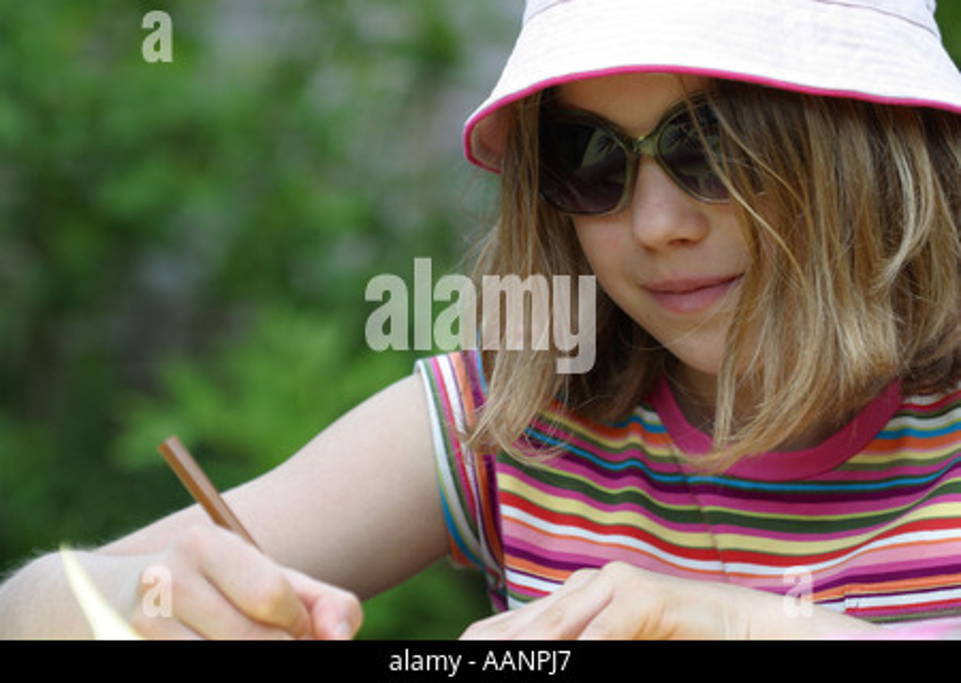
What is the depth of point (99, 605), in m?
1.168
